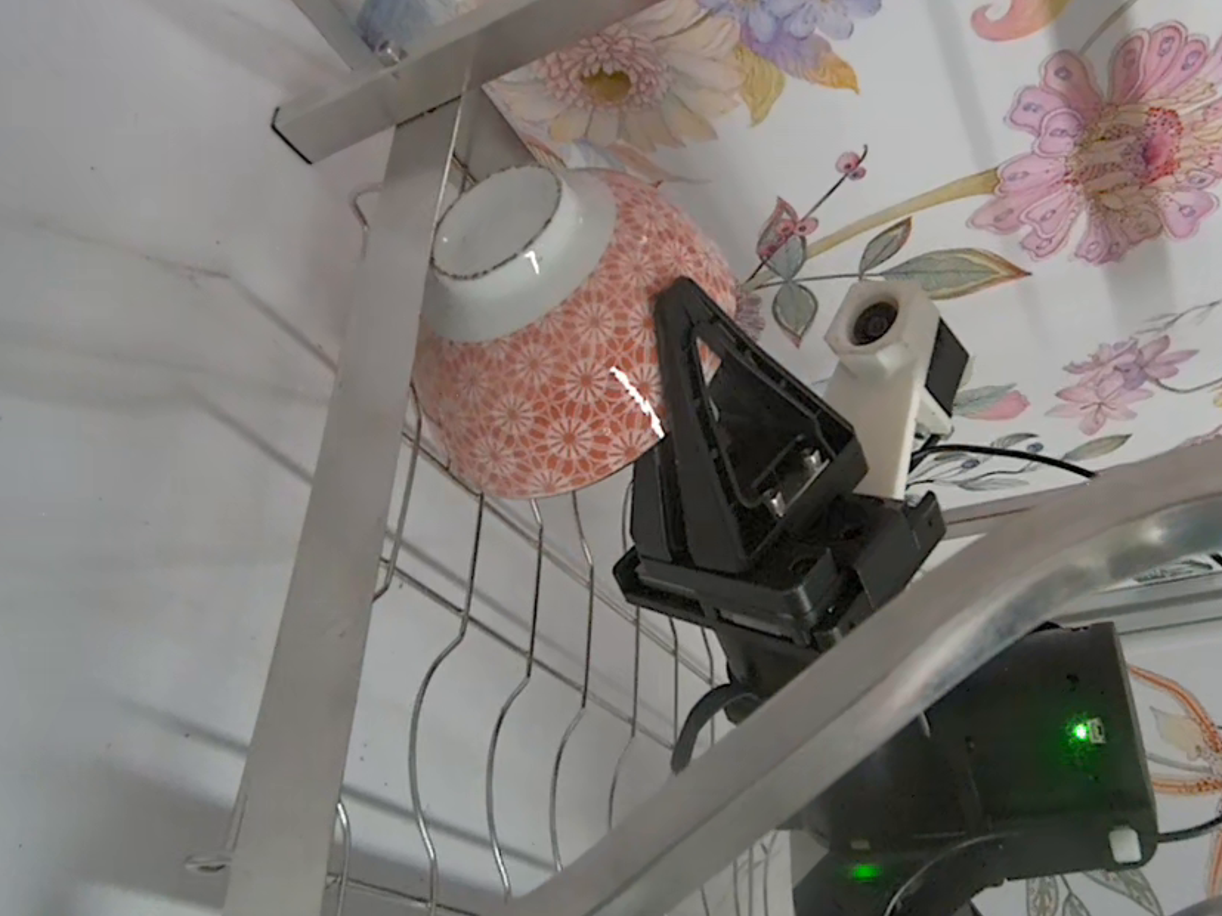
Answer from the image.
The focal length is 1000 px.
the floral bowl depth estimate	0.29 m
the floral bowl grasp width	0.08 m
